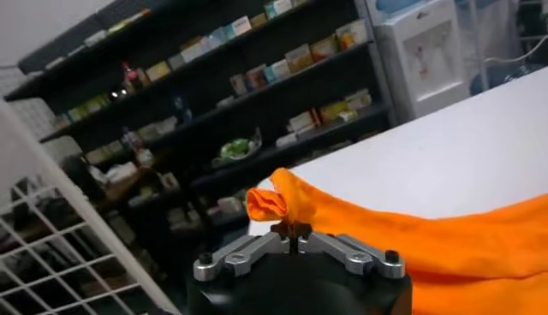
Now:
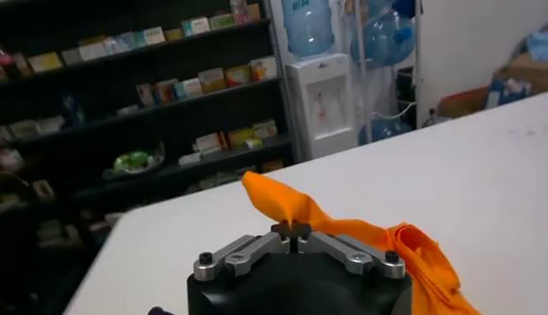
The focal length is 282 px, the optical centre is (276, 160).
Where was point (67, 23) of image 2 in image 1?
[168, 33]
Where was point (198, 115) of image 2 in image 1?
[288, 96]
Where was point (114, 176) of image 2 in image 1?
[221, 164]
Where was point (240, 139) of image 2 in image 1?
[333, 113]
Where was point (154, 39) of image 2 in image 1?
[242, 29]
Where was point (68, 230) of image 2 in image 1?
[190, 215]
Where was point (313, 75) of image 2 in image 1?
[411, 29]
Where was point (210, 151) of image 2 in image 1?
[304, 130]
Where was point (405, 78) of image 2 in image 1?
[531, 7]
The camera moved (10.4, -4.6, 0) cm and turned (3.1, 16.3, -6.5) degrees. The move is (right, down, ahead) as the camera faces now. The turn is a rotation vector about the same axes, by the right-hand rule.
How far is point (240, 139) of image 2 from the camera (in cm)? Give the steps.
In image 1: (333, 113)
Lens distortion: small
Corrected for the turn = (333, 113) rotated by (-3.1, -16.3, 6.5) degrees = (256, 131)
Shift in x = 256 - 240 = 16 px
Pixels from centre = 256 - 276 = -20 px
Depth = (focal length * move right - pixels from centre * move ahead) / shift = (282 * 10.4 - (-20) * 0) / 16 = (2932.8 - 0) / 16 = 2932.8 / 16 = 183.3 cm
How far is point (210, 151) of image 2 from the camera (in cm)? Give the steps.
In image 1: (304, 130)
Lens distortion: small
Corrected for the turn = (304, 130) rotated by (-3.1, -16.3, 6.5) degrees = (226, 144)
Shift in x = 226 - 210 = 16 px
Pixels from centre = 226 - 276 = -50 px
Depth = (focal length * move right - pixels from centre * move ahead) / shift = (282 * 10.4 - (-50) * 0) / 16 = (2932.8 - 0) / 16 = 2932.8 / 16 = 183.3 cm
